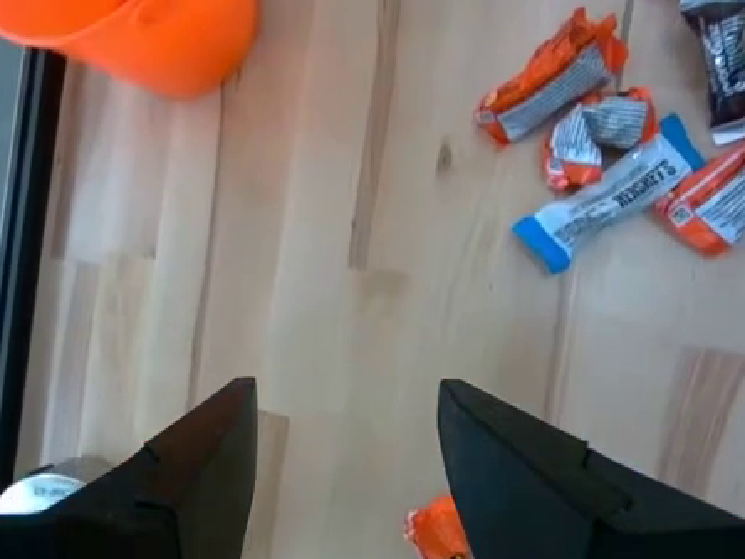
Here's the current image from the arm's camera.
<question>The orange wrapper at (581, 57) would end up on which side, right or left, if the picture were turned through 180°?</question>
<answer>Left.</answer>
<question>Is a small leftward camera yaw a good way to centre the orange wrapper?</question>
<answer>No.</answer>
